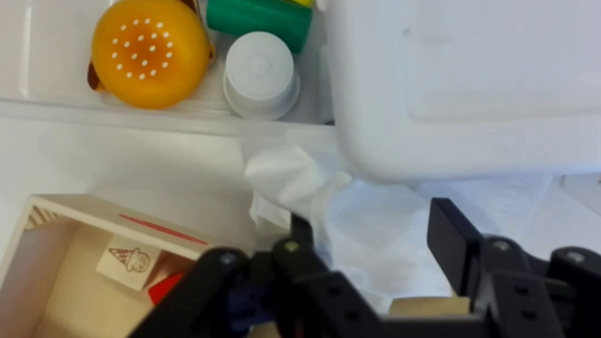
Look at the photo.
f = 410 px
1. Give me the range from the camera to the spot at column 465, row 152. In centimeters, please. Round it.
15 centimeters.
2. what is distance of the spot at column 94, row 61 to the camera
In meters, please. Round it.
It's roughly 0.24 meters from the lens.
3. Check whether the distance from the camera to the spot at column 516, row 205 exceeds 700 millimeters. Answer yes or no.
No.
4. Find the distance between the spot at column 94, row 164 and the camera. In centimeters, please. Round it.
The camera is 27 centimeters from the spot at column 94, row 164.
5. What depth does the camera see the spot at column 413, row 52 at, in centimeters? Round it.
Approximately 15 centimeters.
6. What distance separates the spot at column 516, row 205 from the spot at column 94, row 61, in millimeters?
About 283 millimeters, straight-line.
